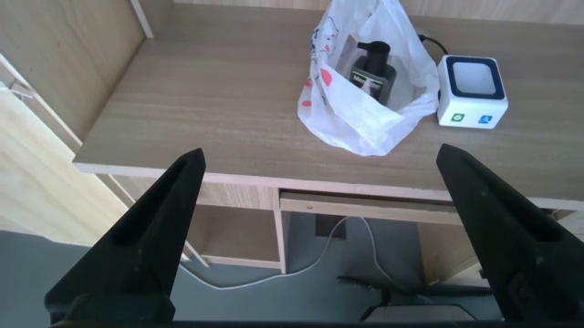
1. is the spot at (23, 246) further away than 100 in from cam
Nope
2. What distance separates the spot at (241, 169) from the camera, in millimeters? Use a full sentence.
The spot at (241, 169) is at a depth of 442 mm.
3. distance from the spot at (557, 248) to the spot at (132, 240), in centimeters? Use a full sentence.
Measured in 3D, the distance from the spot at (557, 248) to the spot at (132, 240) is 11.2 cm.
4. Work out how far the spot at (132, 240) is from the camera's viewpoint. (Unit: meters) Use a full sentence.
The spot at (132, 240) appears at a camera distance of 0.086 m.
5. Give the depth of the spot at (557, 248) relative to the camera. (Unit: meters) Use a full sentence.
From the lens, the spot at (557, 248) is about 0.076 m away.
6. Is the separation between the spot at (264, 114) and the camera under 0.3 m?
Nope
